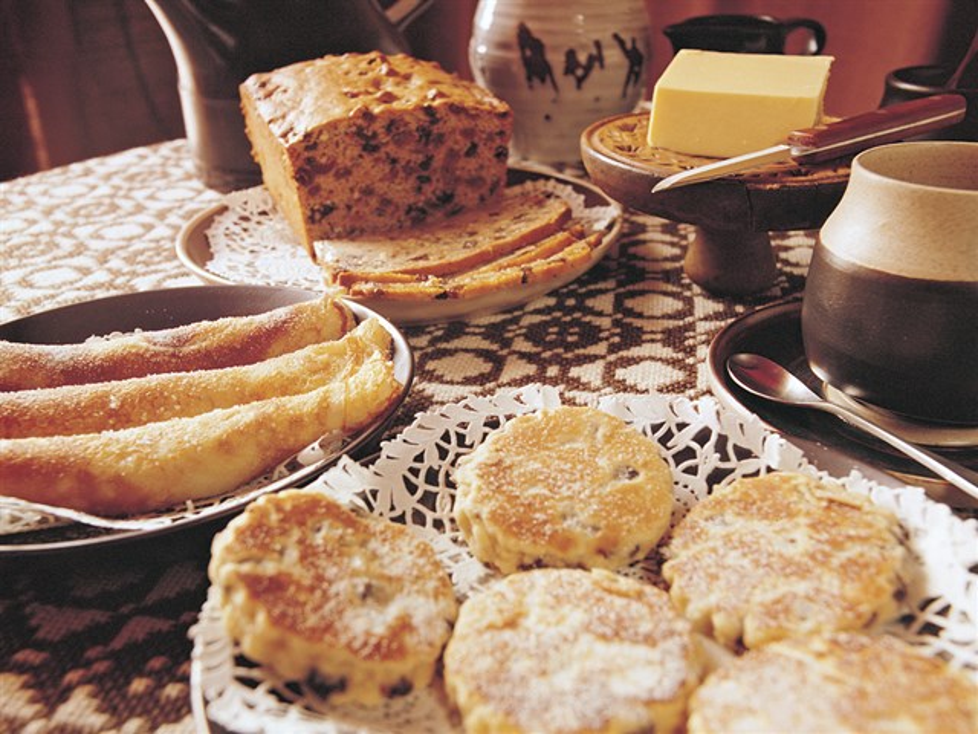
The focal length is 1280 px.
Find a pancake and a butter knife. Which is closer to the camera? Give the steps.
Pancake: pixel (787, 561), depth ≈ 43.4 cm
Butter knife: pixel (836, 136), depth ≈ 58.6 cm
Compare the depths: 43.4 < 58.6
Closer: pancake
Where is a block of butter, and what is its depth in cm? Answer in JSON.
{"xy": [735, 101], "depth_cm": 63.9}
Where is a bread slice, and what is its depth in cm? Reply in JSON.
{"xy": [491, 272], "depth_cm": 65.6}
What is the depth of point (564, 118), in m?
0.854
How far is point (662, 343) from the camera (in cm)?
62.9
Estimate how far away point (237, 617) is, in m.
0.411
